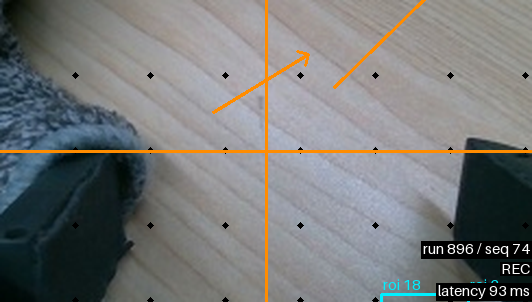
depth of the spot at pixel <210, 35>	5.6 inches
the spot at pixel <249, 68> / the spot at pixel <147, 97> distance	1.2 inches
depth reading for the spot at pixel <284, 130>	5.1 inches
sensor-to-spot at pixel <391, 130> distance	5.1 inches
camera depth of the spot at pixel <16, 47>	4.5 inches
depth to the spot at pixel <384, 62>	5.4 inches
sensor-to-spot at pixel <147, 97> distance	5.2 inches
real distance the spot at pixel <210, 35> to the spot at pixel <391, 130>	2.3 inches
